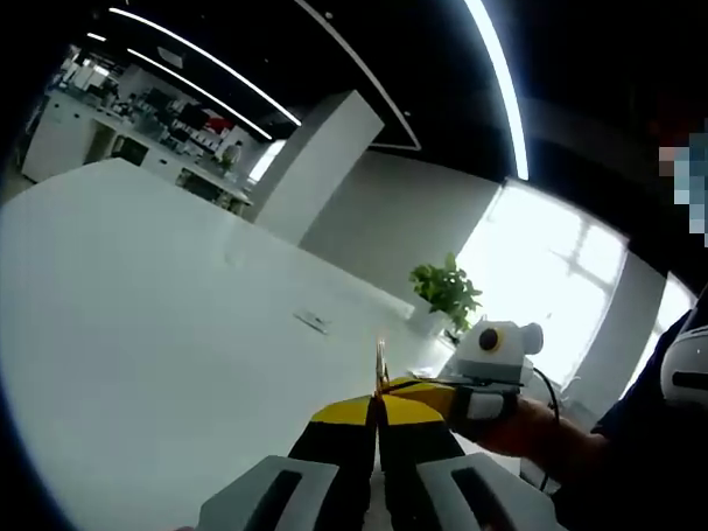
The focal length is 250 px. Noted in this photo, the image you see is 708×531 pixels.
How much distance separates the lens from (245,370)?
202 mm

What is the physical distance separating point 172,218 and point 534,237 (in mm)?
2856

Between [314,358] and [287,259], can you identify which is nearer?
[314,358]

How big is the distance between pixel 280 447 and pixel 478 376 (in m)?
0.20

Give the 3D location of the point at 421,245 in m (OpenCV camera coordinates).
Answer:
(0.785, -0.237, 2.805)

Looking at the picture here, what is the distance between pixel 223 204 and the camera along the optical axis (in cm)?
254.9

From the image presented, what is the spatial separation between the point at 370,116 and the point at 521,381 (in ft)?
10.80

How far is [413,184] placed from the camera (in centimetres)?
318.3

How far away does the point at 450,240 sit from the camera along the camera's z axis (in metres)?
2.62

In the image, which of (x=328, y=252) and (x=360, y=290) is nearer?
(x=360, y=290)

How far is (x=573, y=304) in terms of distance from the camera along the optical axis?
166.1 centimetres

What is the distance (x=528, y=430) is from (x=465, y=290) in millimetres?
941

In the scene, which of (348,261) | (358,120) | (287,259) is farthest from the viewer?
(348,261)

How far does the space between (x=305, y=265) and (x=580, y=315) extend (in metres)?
2.46

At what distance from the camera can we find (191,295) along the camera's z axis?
0.25 metres

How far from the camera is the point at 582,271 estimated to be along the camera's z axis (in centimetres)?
167.5

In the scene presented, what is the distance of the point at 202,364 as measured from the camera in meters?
0.17

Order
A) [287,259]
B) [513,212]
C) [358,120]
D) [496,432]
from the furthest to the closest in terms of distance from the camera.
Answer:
[358,120] > [513,212] > [287,259] > [496,432]

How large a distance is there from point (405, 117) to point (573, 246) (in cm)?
244.1

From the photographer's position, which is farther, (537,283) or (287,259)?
(537,283)

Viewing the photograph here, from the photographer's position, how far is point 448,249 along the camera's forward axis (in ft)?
8.53

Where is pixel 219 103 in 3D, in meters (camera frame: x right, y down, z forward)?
(-3.017, -3.611, 3.988)

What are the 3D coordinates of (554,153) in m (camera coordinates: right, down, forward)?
(1.985, -1.202, 1.694)
